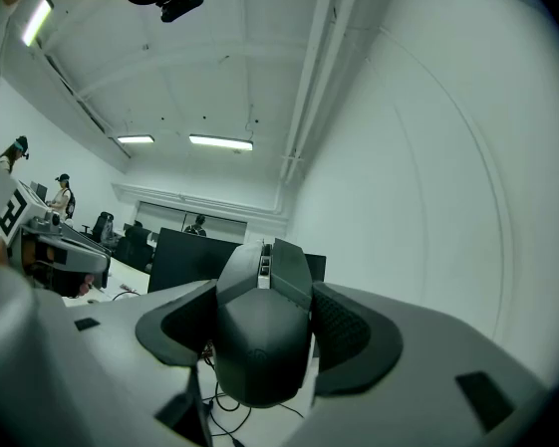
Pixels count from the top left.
(1) What's the distance to the computer mouse at (263, 329) from the camera position? Answer in metres.
Solution: 0.08
(2) What's the distance to pixel (399, 151) from the camera position? Answer in metres.
Solution: 0.62
(3) What's the distance to pixel (168, 146) from the camera position? Answer in metres.
Solution: 3.07
(4) What's the distance to pixel (235, 347) from the camera position? Answer in metres.
Solution: 0.07
(5) What's the distance to pixel (133, 176) from the camera position? Answer in metres.
Solution: 3.31
(6) What's the distance to pixel (253, 330) from the camera position? Answer in metres.
Solution: 0.08
(7) I want to know how far pixel (234, 202) is from the computer mouse at (263, 329). Answer in metres.
Solution: 3.34
